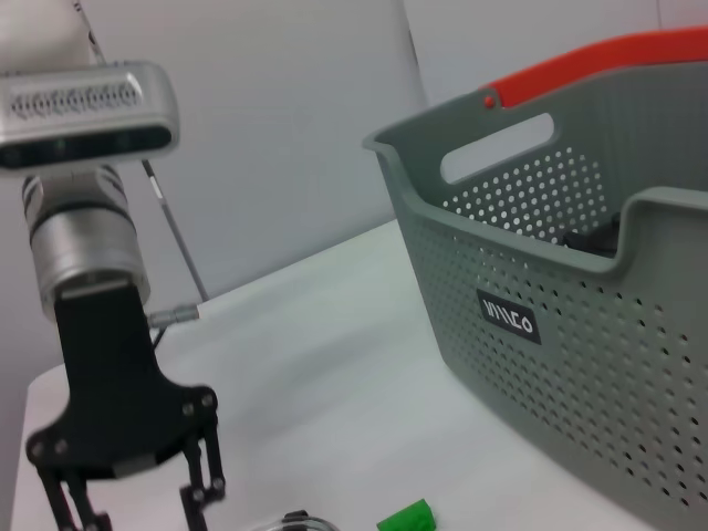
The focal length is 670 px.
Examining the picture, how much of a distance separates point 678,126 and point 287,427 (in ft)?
1.282

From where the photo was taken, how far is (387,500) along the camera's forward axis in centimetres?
42.7

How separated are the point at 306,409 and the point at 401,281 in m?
0.220

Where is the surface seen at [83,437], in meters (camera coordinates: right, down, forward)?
(-0.142, 0.087, 0.348)

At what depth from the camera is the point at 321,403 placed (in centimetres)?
55.4

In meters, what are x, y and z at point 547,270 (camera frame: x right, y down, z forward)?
(0.089, 0.001, 0.322)

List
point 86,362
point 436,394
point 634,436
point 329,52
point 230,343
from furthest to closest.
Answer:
point 329,52, point 230,343, point 436,394, point 86,362, point 634,436

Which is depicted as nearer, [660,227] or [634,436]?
[660,227]

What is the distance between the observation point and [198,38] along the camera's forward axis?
799mm

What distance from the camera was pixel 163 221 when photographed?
0.845 meters

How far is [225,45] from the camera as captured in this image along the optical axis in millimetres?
812

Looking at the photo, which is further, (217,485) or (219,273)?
(219,273)

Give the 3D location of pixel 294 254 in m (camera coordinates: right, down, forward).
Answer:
(-0.091, -0.017, 0.920)

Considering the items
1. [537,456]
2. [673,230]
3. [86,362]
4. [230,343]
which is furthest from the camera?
[230,343]

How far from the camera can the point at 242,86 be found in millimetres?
833

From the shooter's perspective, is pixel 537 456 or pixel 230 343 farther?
pixel 230 343

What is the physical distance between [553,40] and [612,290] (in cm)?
46.4

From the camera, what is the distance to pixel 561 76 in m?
0.555

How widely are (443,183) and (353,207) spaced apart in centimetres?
40.1

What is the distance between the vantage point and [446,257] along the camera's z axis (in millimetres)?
427

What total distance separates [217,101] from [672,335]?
0.676 meters

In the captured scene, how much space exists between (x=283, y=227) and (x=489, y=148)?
0.288 metres

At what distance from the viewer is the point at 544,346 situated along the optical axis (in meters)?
0.356
